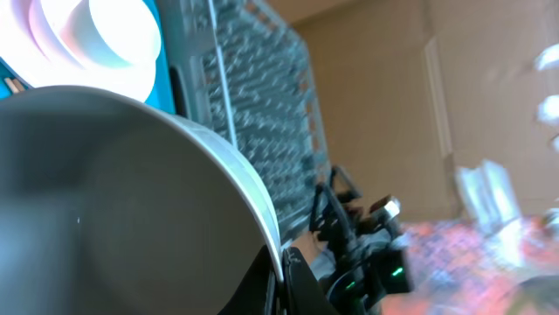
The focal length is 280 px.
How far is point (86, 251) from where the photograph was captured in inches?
5.18

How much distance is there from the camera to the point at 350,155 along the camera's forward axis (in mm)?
1031

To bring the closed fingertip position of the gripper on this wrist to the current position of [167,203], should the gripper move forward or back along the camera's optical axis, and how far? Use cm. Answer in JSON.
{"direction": "forward", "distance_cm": 3.4}

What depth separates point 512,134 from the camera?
2.799 ft

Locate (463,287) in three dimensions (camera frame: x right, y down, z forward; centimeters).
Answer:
(59.8, 42.2, 92.0)

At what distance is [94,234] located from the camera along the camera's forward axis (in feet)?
0.435

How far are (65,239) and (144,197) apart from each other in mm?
39

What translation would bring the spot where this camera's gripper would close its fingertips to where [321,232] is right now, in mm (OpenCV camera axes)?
(64, 79, 340)

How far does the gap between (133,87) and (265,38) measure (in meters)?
0.408

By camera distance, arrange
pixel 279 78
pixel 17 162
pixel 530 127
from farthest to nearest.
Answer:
1. pixel 530 127
2. pixel 279 78
3. pixel 17 162

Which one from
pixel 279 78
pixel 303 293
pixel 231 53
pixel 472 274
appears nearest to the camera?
pixel 303 293

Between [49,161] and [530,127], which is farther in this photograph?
[530,127]

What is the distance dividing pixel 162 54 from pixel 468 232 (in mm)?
1007

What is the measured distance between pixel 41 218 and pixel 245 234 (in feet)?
0.281

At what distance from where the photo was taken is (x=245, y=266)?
12.4 cm

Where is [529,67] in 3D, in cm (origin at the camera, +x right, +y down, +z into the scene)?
(73.5, -26.8, 82.9)

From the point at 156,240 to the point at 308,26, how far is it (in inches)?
42.37

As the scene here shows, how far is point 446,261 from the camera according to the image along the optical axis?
93.8 centimetres

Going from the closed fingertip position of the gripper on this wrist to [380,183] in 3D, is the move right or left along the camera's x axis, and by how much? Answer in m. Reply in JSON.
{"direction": "right", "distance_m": 0.351}

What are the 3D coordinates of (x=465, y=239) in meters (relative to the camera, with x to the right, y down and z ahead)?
(0.601, 0.263, 0.917)

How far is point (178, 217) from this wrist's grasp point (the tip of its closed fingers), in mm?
58

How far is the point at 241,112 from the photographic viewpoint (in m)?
0.589

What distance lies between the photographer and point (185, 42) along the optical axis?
16.62 inches

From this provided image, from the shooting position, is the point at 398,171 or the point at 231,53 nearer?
the point at 231,53

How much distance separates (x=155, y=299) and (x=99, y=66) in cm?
23.5

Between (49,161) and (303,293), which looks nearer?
(303,293)

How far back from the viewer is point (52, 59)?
26.8 centimetres
